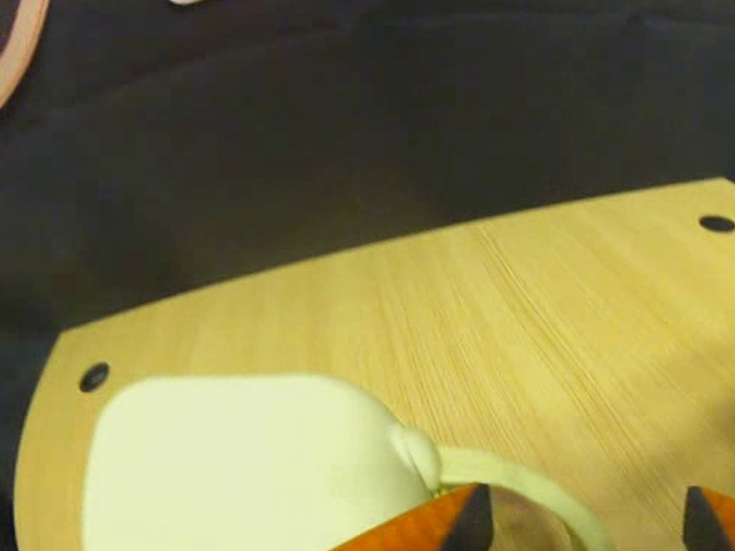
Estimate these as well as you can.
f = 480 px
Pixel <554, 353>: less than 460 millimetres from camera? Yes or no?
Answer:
yes
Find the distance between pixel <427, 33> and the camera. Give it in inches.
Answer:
Roughly 16.9 inches from the viewpoint.
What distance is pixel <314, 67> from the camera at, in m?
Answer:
Approximately 0.447 metres.
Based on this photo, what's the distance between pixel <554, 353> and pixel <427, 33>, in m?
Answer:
They're about 0.379 metres apart.
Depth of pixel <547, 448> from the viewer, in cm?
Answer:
It's about 28.5 centimetres away.
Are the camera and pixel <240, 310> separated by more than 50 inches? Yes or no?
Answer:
no
